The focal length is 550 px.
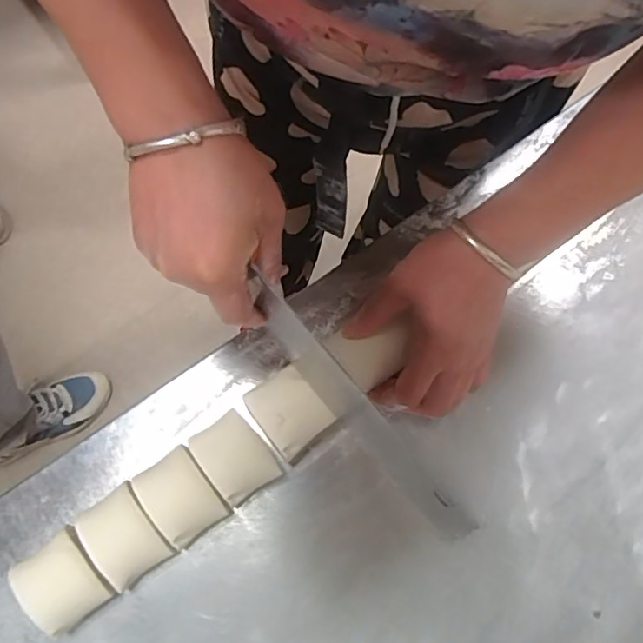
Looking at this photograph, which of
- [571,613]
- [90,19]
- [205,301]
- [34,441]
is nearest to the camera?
[90,19]

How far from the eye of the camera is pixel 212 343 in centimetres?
112.2

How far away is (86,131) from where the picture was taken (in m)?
1.267

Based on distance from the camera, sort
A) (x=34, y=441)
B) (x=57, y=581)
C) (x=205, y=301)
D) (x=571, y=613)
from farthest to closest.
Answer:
(x=205, y=301) > (x=34, y=441) > (x=571, y=613) > (x=57, y=581)

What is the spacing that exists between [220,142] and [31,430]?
93.0 centimetres

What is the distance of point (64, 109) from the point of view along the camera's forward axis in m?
1.297

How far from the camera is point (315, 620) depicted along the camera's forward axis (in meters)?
0.356

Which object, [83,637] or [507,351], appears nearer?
[83,637]

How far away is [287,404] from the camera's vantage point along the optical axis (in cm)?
36.2

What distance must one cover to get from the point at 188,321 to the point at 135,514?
2.740 ft

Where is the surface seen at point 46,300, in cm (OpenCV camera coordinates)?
(-56.3, -4.4, 112.5)

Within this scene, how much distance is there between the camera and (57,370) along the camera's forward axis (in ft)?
3.570

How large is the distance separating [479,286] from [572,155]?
0.292 feet

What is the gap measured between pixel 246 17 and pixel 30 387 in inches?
37.38

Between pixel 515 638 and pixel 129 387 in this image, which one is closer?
pixel 515 638

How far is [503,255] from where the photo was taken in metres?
0.331

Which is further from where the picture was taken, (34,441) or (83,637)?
(34,441)

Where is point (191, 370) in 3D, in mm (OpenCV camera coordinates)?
(-97, 37, 409)

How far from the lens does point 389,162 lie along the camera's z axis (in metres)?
0.639

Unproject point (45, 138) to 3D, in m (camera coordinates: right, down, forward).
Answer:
(-0.637, -0.423, 1.270)

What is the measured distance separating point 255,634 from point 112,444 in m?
0.158

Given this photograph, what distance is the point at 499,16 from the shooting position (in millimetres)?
162

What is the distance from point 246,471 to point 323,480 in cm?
5.7
